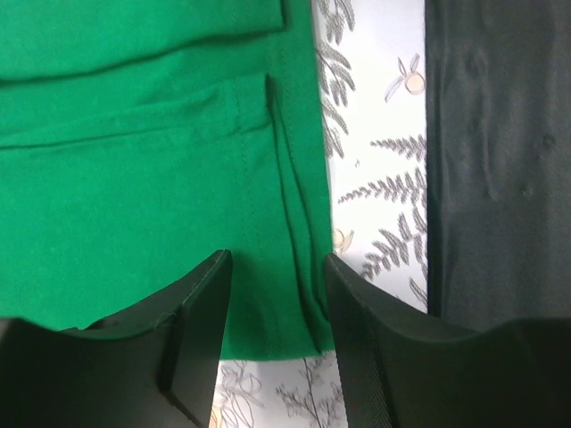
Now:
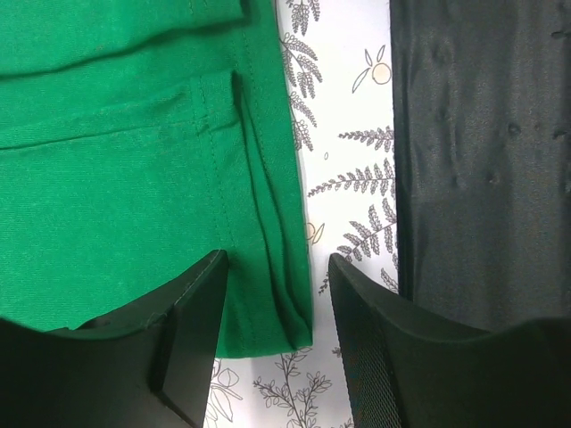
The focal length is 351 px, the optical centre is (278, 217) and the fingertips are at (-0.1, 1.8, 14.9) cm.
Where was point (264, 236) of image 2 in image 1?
[291, 239]
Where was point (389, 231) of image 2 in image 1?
[419, 241]
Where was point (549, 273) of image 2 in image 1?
out of view
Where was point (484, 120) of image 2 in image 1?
[517, 132]
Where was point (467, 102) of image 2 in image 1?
[500, 113]
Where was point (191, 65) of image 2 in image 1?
[226, 68]
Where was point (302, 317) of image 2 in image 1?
[328, 322]
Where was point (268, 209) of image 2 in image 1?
[297, 211]
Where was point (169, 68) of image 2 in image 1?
[204, 70]
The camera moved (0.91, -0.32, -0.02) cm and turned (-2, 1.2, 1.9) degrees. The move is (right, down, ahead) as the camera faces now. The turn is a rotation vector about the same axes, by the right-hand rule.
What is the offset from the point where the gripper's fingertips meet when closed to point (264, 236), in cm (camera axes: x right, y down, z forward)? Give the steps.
Same point in image 1: (291, 239)
Lens distortion: small
With the camera's turn undone = (291, 239) rotated by (2, -1.2, -1.9) degrees = (284, 226)
Parallax in x = 284 − 264 = 20 px
Pixels from centre = 284 − 278 = 6 px
Depth = (focal length × move right − pixels from centre × move ahead) / parallax = (351 × 0.91 − 6 × (-0.02)) / 20 = (319.41 − (-0.12)) / 20 = 319.53 / 20 = 16.0 cm
Right of the camera = (x − centre x) × depth / focal length = (264 − 278) × 16.0 / 351 = -0.6 cm
Down from the camera = (y − centre y) × depth / focal length = (236 − 217) × 16.0 / 351 = 0.9 cm
From the fingertips = (right, down, depth) − fingertips = (-0.6, 0.9, 16.0) − (-0.1, 1.8, 14.9) = (-0.5, -0.9, 1.1) cm
Would the fingertips close on that exact spot? maybe
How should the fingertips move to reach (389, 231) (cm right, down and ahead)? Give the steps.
Same point in image 1: (419, 241)
Lens distortion: small
With the camera's turn undone = (419, 241) rotated by (2, -1.2, -1.9) degrees = (411, 224)
Parallax in x = 411 − 389 = 22 px
Pixels from centre = 411 − 278 = 133 px
Depth = (focal length × move right − pixels from centre × move ahead) / parallax = (351 × 0.91 − 133 × (-0.02)) / 22 = (319.41 − (-2.66)) / 22 = 322.07 / 22 = 14.6 cm
Right of the camera = (x − centre x) × depth / focal length = (389 − 278) × 14.6 / 351 = 4.6 cm
Down from the camera = (y − centre y) × depth / focal length = (231 − 217) × 14.6 / 351 = 0.6 cm
From the fingertips = (right, down, depth) − fingertips = (4.6, 0.6, 14.6) − (-0.1, 1.8, 14.9) = (4.7, -1.2, -0.3) cm
Would the fingertips close on that exact spot? maybe
